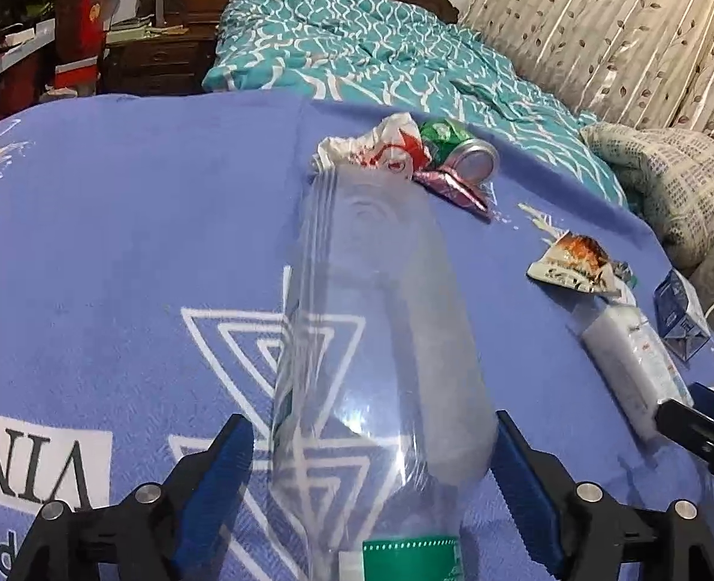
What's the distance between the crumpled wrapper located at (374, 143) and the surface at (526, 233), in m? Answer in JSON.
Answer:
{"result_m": 0.184}
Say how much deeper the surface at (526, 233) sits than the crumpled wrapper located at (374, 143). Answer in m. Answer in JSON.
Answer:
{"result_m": 0.081}
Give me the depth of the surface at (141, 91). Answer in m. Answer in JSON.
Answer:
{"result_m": 1.233}
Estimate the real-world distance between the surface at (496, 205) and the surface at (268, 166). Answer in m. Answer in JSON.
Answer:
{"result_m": 0.245}
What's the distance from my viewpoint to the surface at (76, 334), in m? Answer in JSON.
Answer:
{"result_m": 0.131}
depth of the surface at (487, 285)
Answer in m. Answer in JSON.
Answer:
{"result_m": 0.244}
